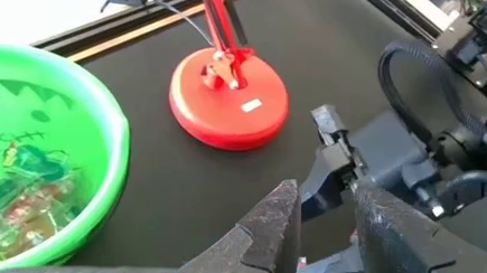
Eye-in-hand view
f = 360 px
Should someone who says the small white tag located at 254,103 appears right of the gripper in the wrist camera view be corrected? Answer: yes
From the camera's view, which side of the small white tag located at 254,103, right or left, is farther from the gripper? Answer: left
